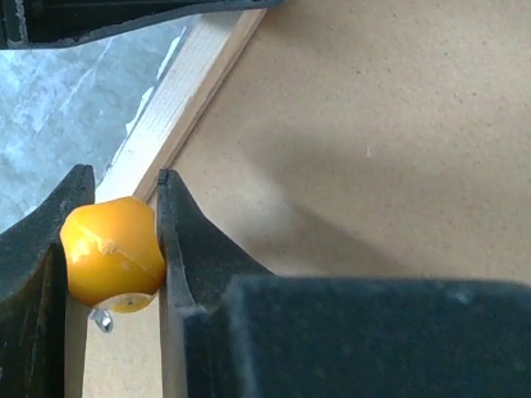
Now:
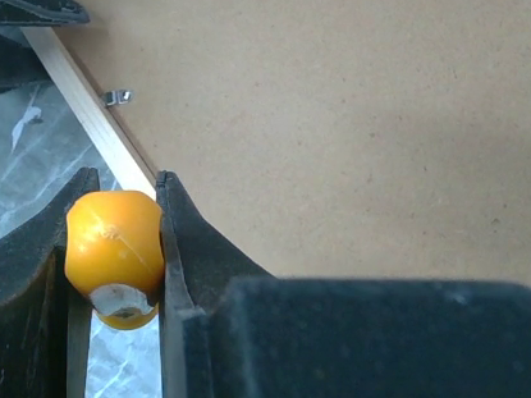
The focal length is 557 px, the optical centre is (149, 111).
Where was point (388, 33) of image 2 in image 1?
out of view
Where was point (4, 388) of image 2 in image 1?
on the gripper
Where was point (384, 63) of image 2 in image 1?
out of view
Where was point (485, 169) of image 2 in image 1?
out of view
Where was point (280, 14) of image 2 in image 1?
out of view
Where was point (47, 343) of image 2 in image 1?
on the gripper
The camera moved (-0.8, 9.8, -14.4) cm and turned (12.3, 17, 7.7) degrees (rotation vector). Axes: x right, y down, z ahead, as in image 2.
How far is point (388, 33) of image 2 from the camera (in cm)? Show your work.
In image 1: out of view, so can't triangulate
Depth by eye ≈ 25.4 cm
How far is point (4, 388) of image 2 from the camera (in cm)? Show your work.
In image 1: it moves with the camera, so can't triangulate
Depth by eye ≈ 5.7 cm
